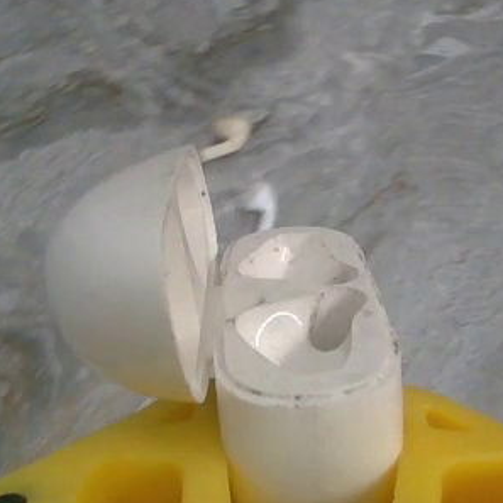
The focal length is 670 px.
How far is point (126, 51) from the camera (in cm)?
37.0
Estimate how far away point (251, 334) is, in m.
0.070
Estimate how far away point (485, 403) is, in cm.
26.9
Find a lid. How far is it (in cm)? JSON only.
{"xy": [132, 254], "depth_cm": 6.5}
